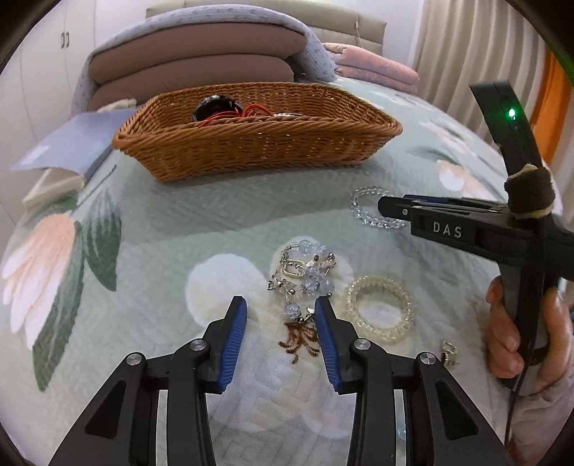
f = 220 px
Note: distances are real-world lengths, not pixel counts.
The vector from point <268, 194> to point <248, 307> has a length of 10.1 centimeters.
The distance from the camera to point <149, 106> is 19.5 centimeters.
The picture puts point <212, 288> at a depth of 12.9 centimeters.
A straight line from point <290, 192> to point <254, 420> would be 17.1 centimeters long.
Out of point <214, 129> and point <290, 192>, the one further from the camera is point <290, 192>.
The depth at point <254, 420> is 8.5 centimeters.
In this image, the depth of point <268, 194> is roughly 18.6 centimeters.
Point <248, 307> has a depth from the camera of 12.4 centimeters.
